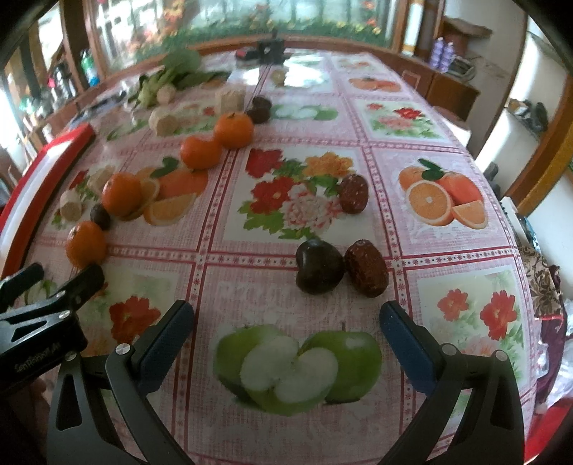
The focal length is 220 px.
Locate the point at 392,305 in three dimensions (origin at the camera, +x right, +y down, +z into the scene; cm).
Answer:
(5.3, 3.3, 9.6)

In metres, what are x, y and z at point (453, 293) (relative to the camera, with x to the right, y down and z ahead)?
(0.107, 0.035, 0.106)

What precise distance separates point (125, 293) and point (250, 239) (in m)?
0.093

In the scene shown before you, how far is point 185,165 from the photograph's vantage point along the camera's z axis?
0.174 metres

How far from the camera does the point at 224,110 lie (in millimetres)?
217

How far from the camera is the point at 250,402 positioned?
86mm

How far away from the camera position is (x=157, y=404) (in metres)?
0.080

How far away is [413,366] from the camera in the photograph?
6.6 centimetres

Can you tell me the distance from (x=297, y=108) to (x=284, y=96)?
0.047 metres

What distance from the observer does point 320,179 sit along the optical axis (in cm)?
16.2

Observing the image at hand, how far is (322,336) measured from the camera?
10.4 centimetres

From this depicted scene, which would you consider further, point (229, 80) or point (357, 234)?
point (229, 80)

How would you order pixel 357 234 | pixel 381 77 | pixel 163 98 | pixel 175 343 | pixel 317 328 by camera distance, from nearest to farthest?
pixel 175 343, pixel 317 328, pixel 357 234, pixel 163 98, pixel 381 77

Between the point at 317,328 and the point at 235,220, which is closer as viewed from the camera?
the point at 317,328

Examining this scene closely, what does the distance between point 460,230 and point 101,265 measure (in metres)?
0.272

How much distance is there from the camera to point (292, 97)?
0.248 meters

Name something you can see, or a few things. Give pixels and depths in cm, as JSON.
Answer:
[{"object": "dark plum-like fruit", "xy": [319, 267], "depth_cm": 10.5}, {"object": "reddish date", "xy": [367, 268], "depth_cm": 10.7}]

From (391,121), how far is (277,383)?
266 millimetres
